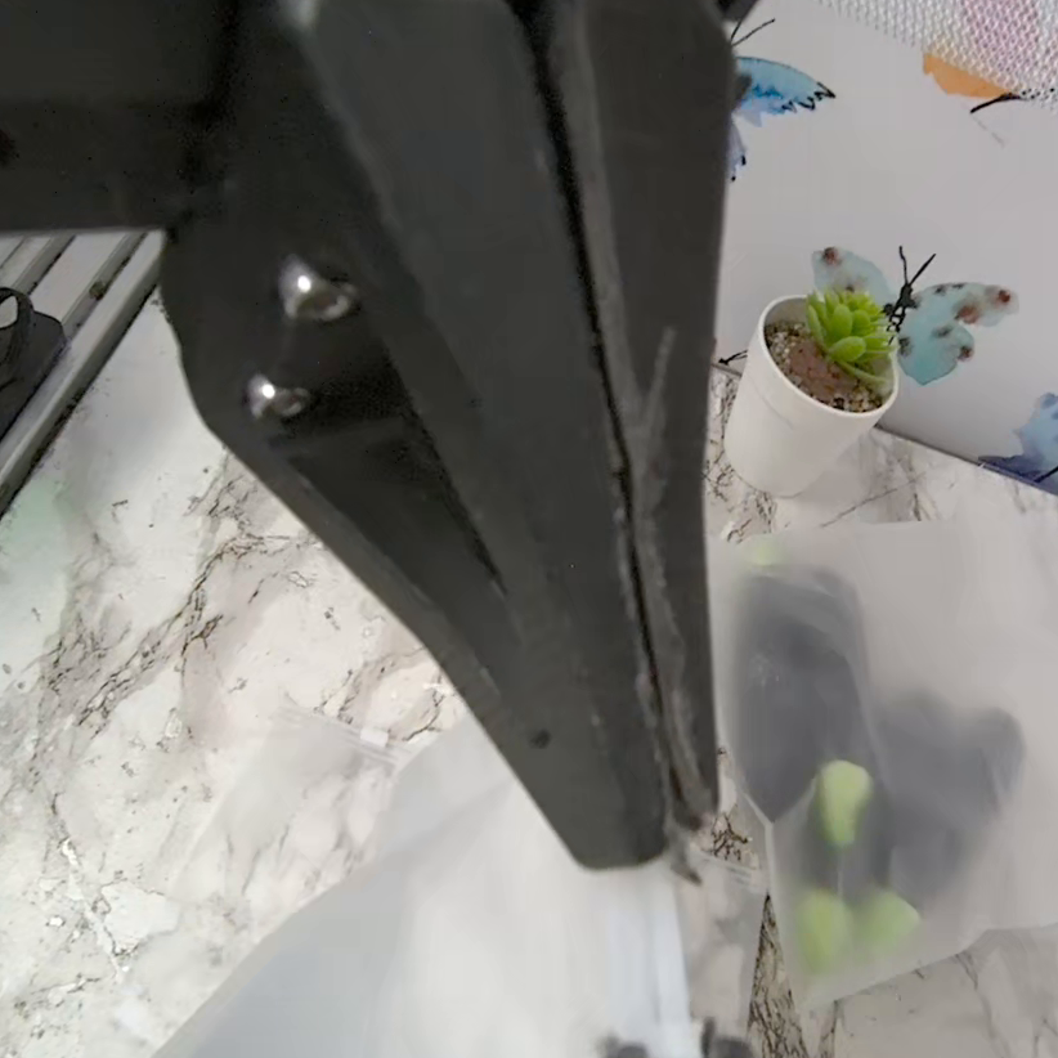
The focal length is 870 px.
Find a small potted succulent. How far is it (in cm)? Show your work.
Pixel: (816, 391)
Opposite edges: (789, 494), (844, 290)
Apparent size = √((844 − 789)² + (494 − 290)²) = 211 px
Actual size ≈ 11.9 cm
Distance from the camera = focal length × actual size / apparent size = 870 × 11.9 / 211 = 49.1 cm
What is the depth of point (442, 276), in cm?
6.7
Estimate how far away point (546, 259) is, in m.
0.07
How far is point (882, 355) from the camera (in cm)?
50.4
